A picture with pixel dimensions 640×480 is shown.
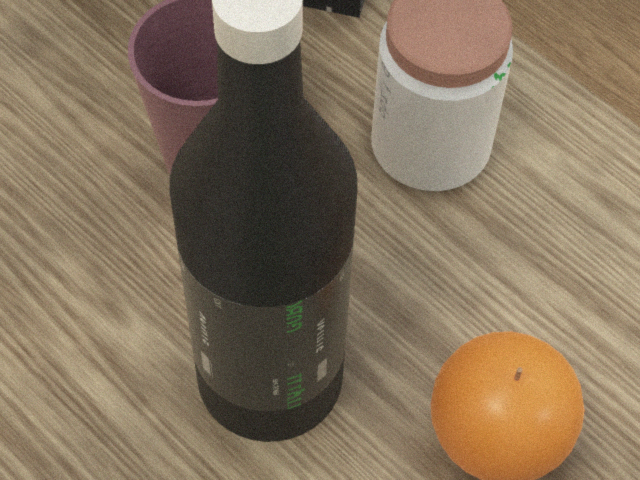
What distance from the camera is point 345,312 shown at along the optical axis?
2.052ft

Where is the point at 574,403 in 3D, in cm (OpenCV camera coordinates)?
(12.0, 7.7, 64.7)

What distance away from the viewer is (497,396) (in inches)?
25.05

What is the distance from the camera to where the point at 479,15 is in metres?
0.69

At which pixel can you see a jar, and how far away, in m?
(440,89), 0.688 m

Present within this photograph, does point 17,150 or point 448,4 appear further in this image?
point 17,150

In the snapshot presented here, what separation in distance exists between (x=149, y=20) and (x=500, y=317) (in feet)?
0.79

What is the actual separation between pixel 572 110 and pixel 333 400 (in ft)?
0.77

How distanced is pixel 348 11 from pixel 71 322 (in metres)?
0.26

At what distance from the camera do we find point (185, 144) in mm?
546

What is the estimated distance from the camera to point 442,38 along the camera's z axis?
683 mm

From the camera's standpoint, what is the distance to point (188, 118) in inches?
27.09

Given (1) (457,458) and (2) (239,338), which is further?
(1) (457,458)

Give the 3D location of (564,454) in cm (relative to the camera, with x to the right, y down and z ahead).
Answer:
(11.6, 10.2, 65.0)

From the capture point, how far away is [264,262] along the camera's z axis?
0.53 metres

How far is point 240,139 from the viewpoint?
1.639ft

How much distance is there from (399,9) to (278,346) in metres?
0.20

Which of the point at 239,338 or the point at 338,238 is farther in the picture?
the point at 239,338
